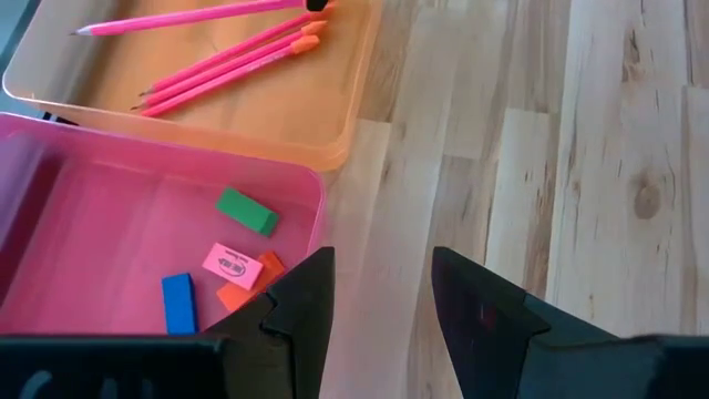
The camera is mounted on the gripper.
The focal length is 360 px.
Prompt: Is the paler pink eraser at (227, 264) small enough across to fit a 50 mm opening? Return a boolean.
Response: true

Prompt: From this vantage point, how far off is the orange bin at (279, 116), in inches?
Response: about 11.9 in

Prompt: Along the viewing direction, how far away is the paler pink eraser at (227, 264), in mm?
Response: about 261 mm

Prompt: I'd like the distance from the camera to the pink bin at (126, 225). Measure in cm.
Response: about 28.9 cm

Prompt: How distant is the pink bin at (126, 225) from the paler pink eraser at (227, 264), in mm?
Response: about 100 mm

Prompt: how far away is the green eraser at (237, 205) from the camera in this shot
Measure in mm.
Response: about 278 mm

